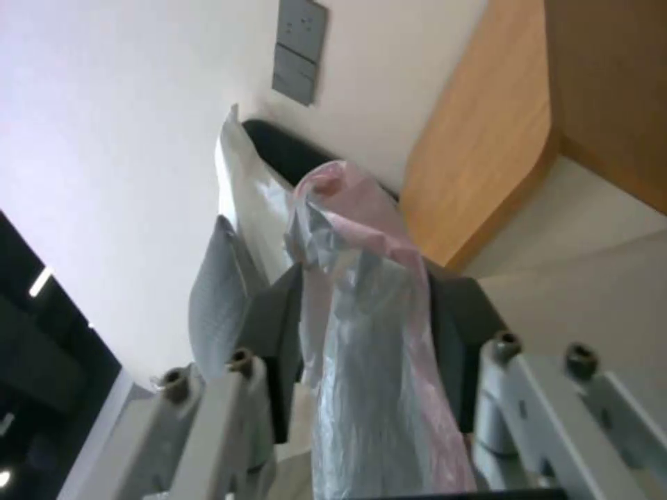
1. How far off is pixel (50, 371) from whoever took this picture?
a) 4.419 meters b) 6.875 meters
a
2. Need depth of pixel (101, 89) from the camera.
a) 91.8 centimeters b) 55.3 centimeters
a
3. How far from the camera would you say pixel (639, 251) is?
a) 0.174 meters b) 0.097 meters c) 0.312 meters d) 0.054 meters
c
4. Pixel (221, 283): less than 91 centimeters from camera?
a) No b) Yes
b
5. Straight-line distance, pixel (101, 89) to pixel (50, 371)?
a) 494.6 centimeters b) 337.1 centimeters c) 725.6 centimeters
a
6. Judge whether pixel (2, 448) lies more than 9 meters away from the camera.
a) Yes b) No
b
